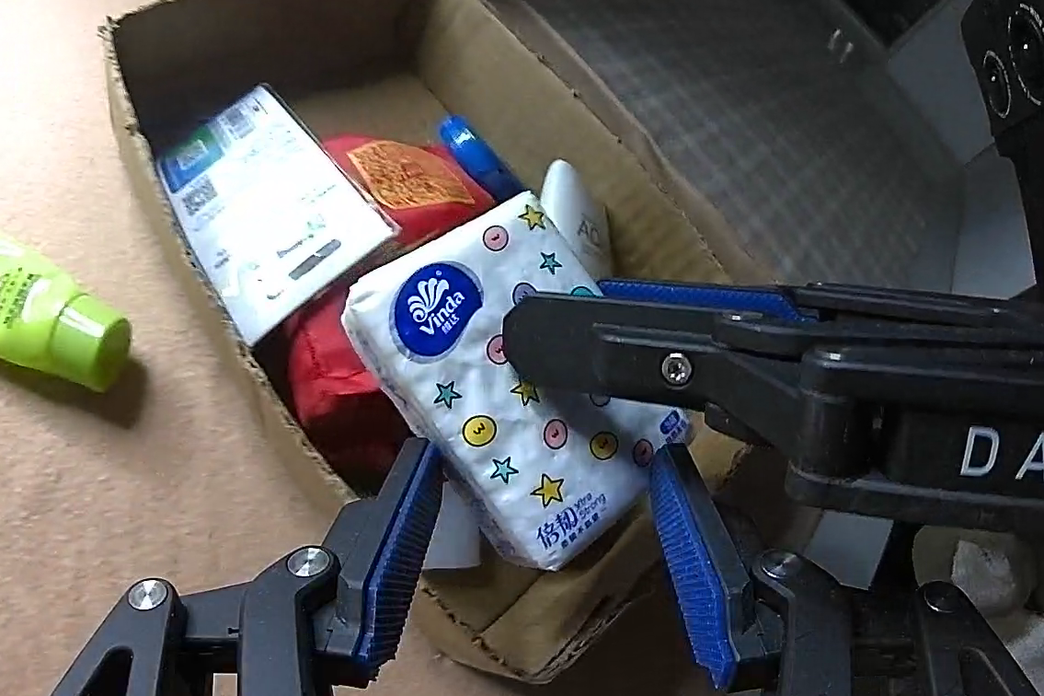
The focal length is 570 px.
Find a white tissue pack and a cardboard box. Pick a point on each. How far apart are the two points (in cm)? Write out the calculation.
White tissue pack: pixel (546, 467), depth ≈ 11.6 cm
Cardboard box: pixel (378, 47), depth ≈ 26.7 cm
Offset in the image plane ≈ 19.1 cm
Depth offset = 26.7 - 11.6 = 15.1 cm
Straight-line distance = sqrt(offset in the image plane^2 + depth offset^2) = sqrt(19.1^2 + 15.1^2) = 24.3 cm
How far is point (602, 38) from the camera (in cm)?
41.7
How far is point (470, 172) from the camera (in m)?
0.224
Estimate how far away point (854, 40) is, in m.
1.055
